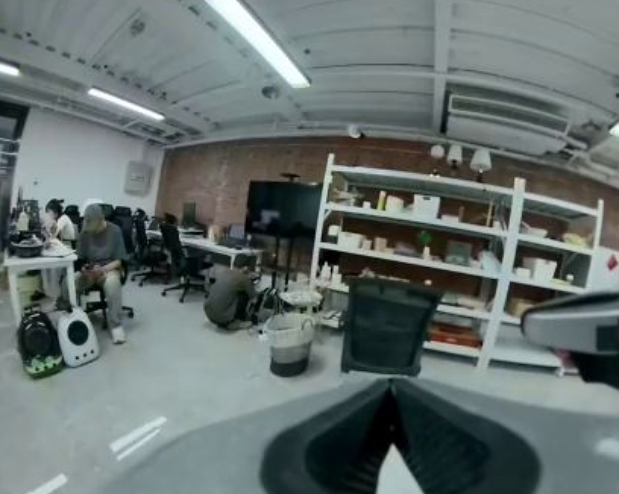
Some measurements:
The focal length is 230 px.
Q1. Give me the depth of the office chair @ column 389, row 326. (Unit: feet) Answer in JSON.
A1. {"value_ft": 3.6}

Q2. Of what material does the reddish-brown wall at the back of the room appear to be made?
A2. The wall appears to be made of brick.

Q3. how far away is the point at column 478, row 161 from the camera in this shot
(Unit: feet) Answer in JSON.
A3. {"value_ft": 5.7}

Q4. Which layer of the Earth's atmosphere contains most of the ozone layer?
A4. Most of the ozone layer is found in the stratosphere.

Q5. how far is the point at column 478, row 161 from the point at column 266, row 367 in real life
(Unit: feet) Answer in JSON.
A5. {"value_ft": 8.8}

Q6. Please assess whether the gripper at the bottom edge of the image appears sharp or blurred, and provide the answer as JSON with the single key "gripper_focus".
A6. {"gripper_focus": "blurred"}

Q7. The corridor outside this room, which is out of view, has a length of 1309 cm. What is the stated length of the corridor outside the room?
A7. The stated length of the corridor is 1309 cm.

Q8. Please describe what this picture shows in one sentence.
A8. The picture shows a wide-angle view of an office or workshop with people, desks, dark chairs, a large screen and white shelving filled with assorted items, with a dark gripper in the foreground.

